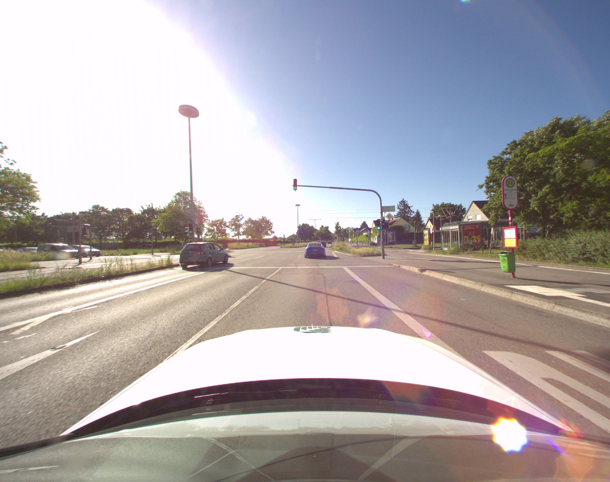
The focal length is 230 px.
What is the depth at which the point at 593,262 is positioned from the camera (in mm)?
10061

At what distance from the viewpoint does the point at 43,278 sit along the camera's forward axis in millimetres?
7875

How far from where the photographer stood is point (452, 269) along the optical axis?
10.1 m

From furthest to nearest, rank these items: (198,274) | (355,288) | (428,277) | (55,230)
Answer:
(55,230) → (198,274) → (428,277) → (355,288)

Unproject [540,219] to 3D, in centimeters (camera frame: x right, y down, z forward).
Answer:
(1412, -121, 1391)

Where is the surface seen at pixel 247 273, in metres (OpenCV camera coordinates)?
(-2.90, 1.56, 10.68)

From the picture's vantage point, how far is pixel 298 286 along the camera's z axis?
746cm

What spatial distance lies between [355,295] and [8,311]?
8.00m

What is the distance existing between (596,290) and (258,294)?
8643 mm

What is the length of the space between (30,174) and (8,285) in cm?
2754

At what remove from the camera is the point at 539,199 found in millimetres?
11945

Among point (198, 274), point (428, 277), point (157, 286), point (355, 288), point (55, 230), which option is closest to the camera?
point (355, 288)

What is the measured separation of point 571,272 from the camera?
28.4ft

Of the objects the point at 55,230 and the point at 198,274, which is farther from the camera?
the point at 55,230

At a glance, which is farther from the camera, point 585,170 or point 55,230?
point 55,230

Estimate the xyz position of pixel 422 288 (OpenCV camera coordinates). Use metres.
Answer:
(3.47, 1.47, 6.98)

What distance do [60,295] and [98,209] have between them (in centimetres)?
6986

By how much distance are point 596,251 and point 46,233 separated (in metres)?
90.5

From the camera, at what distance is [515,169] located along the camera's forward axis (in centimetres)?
1200

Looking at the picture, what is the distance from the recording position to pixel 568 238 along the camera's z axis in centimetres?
1120

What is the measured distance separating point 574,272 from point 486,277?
391 centimetres

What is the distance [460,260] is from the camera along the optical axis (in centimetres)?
1406
